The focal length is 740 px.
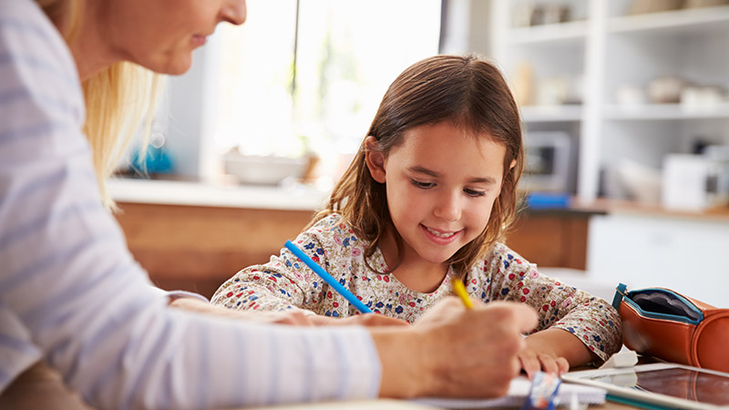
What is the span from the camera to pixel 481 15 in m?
5.41

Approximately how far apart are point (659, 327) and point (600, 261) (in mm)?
3409

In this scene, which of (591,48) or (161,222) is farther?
(591,48)

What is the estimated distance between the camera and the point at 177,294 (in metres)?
0.88

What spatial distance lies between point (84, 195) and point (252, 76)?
16.1 ft

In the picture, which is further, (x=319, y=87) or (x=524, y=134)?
(x=319, y=87)

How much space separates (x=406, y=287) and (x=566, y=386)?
1.72 feet

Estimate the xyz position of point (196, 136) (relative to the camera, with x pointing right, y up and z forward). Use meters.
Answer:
(-1.07, 0.44, 4.71)

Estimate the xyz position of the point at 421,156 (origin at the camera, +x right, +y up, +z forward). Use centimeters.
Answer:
(8, 7, 110)

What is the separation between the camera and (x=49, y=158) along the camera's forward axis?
50cm

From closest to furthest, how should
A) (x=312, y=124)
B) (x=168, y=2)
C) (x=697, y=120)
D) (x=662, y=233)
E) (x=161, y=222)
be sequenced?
(x=168, y=2)
(x=161, y=222)
(x=662, y=233)
(x=697, y=120)
(x=312, y=124)

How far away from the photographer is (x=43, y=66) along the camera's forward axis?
54cm

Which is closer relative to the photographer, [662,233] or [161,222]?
[161,222]

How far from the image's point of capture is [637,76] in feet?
15.0

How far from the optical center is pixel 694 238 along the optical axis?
366cm

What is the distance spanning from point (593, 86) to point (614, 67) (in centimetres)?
17

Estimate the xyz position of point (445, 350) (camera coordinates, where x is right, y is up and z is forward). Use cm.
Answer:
(7, -12, 61)

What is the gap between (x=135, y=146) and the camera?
3.80 m

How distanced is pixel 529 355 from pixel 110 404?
1.68ft

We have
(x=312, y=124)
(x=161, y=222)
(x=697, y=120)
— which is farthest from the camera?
(x=312, y=124)

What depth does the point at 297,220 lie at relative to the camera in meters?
2.58

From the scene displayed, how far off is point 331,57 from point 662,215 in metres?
2.75

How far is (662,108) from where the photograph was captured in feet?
13.9
